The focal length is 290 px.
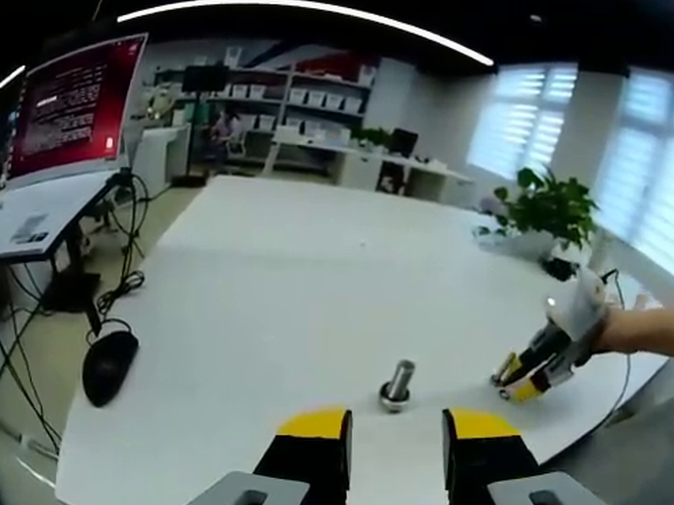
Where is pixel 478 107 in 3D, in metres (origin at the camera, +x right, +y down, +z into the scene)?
(2.168, -2.449, 3.924)

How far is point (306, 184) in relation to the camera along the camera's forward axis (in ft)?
4.01

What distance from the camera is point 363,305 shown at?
49.8 centimetres

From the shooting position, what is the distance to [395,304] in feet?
1.69

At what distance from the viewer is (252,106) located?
4701 millimetres

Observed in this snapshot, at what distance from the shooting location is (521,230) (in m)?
0.89

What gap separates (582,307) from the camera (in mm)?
232

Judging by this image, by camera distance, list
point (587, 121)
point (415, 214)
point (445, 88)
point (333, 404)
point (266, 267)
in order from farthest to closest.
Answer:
1. point (445, 88)
2. point (587, 121)
3. point (415, 214)
4. point (266, 267)
5. point (333, 404)

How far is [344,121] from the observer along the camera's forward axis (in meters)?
5.16

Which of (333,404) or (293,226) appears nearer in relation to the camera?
(333,404)

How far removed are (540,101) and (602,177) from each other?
144.7 cm

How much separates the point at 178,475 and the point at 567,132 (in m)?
3.65

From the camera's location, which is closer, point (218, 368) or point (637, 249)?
point (218, 368)

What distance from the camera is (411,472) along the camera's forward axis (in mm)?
229

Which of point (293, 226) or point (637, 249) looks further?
point (637, 249)

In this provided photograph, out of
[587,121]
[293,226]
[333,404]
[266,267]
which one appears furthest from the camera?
[587,121]

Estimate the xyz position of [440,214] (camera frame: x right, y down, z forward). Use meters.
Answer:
(0.442, -0.172, 1.200)

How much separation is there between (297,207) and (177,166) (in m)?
3.57

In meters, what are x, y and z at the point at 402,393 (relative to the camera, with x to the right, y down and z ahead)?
(0.070, 0.159, 0.296)

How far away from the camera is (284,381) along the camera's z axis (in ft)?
1.08

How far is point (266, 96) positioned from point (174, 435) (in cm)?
552.4

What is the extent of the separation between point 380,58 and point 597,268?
18.012ft

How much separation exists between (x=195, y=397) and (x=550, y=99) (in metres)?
4.02
